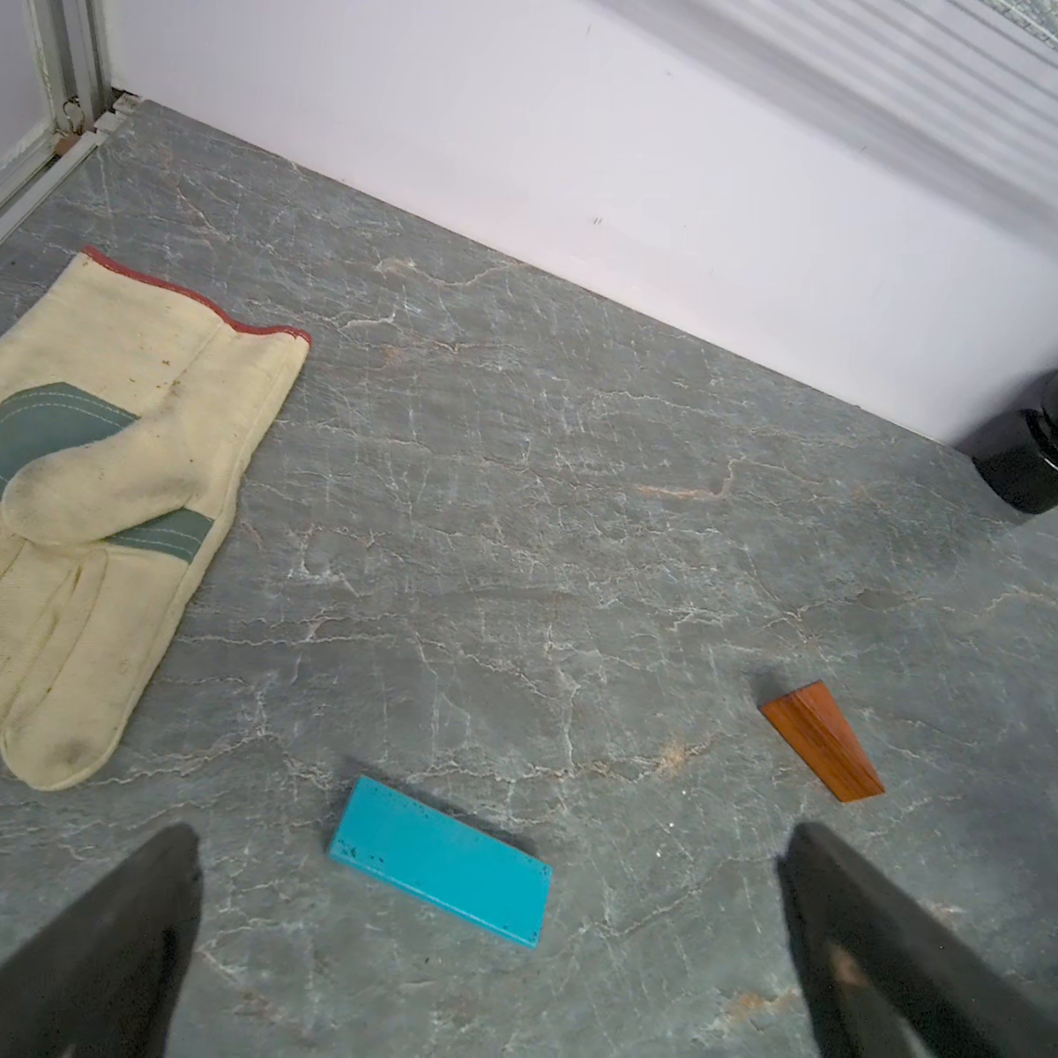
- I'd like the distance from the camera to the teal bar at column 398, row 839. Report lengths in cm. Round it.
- Its depth is about 24 cm.
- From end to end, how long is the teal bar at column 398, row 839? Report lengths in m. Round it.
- Roughly 0.09 m.
